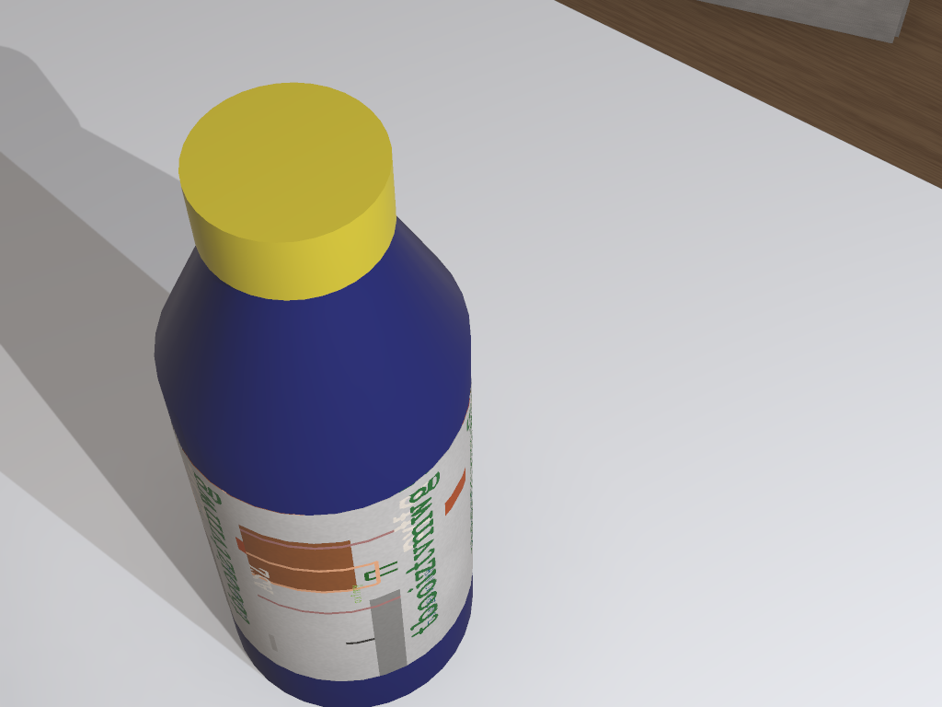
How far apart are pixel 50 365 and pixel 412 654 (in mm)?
123

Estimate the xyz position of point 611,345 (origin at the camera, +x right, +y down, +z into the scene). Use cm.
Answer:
(3.4, -0.2, 36.5)

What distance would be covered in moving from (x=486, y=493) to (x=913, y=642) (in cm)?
9.7

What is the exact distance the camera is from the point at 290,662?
298mm

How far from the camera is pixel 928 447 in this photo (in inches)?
13.71

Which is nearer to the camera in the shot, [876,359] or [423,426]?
[423,426]

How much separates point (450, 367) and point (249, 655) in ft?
0.352

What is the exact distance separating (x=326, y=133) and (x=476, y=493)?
0.143m

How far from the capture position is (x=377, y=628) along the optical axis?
283 mm

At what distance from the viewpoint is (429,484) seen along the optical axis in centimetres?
25.2

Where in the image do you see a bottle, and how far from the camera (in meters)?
(321, 399), 0.227 meters

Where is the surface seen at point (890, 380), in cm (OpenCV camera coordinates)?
(9.9, 0.6, 35.9)

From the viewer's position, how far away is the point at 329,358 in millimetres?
224

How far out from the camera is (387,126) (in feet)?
1.331

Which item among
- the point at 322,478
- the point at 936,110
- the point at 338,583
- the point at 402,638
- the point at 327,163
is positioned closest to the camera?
the point at 327,163

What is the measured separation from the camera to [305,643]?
0.287 meters

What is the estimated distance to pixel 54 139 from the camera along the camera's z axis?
1.324 feet

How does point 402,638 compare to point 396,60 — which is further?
point 396,60
